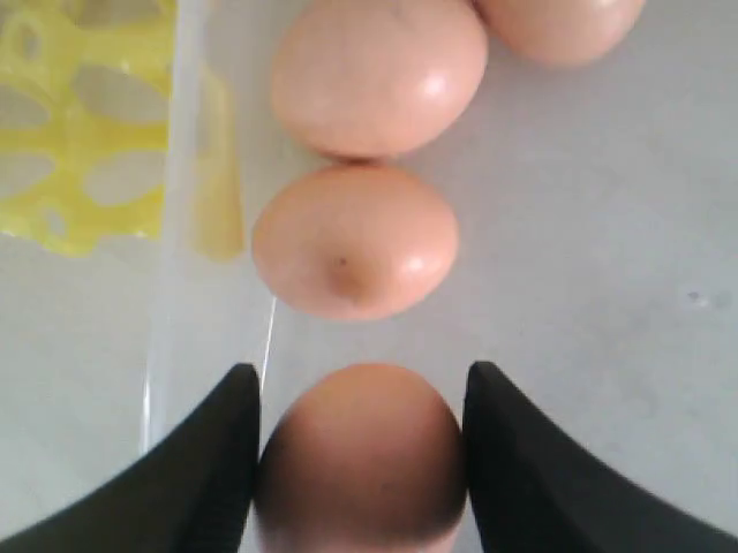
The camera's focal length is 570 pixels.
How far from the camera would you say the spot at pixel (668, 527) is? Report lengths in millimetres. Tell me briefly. The estimated depth of the spot at pixel (668, 527) from the camera is 63 millimetres.
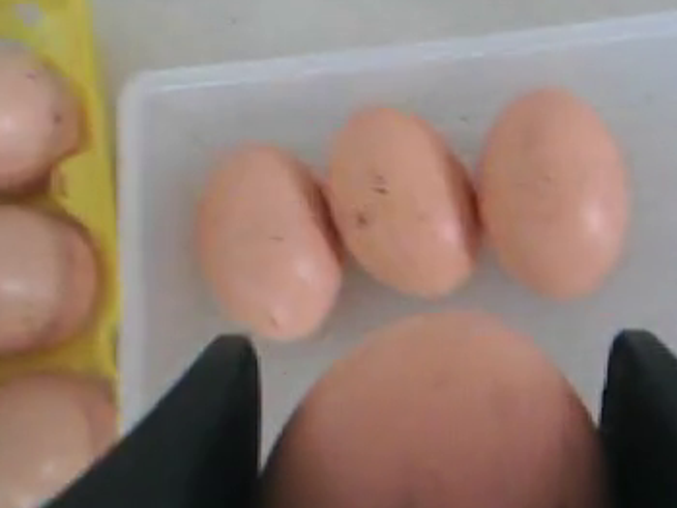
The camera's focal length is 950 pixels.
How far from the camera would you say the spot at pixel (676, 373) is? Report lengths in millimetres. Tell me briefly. The estimated depth of the spot at pixel (676, 373) from the camera is 103 millimetres.
